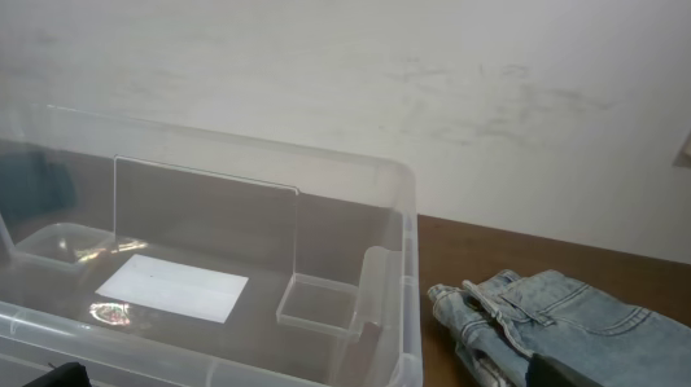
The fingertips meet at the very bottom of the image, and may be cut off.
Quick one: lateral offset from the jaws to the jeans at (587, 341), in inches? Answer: 9.4 in right
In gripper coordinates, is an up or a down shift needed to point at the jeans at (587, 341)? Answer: down
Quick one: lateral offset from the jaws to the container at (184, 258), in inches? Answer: 4.5 in left
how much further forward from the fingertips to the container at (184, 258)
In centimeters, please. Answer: 31.7 cm
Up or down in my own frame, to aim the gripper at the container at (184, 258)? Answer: down
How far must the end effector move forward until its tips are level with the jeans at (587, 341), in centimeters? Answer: 20.1 cm
